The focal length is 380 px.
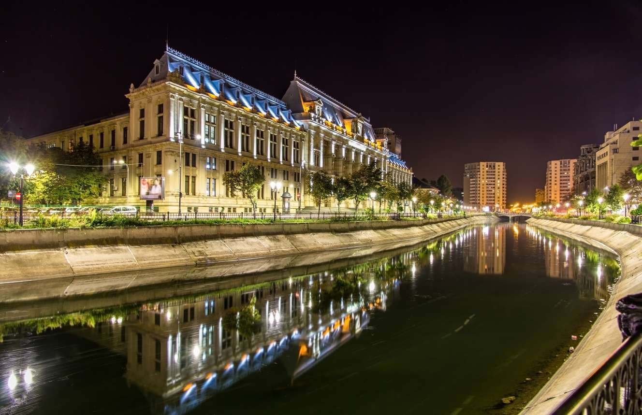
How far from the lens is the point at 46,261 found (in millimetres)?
23031

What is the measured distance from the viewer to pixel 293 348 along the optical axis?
13.1m

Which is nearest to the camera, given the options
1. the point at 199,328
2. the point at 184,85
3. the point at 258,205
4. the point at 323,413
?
the point at 323,413

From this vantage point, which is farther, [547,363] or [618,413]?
[547,363]

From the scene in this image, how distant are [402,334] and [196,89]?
5109 cm

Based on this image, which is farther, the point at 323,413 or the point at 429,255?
the point at 429,255

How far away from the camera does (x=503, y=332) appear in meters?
14.8

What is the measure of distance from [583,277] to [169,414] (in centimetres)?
2900

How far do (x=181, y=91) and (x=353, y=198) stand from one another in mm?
36618

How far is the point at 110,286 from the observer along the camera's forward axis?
2214 centimetres

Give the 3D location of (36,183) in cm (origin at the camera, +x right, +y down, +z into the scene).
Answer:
(-3380, -281, 4553)

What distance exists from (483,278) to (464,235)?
5094cm

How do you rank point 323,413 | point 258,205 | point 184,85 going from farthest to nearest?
point 258,205 → point 184,85 → point 323,413

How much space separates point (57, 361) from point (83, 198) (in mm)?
54356

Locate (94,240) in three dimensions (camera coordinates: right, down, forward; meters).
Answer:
(-15.27, 2.25, 25.84)

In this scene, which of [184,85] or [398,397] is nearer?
[398,397]

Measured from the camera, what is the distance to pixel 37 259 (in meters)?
22.8

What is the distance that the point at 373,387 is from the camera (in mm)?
10070

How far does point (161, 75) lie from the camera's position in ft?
181

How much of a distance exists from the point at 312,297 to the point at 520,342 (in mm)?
10705

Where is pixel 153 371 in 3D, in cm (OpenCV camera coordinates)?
(-488, 478, 1117)

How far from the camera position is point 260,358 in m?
12.2

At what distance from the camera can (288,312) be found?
18.0 meters
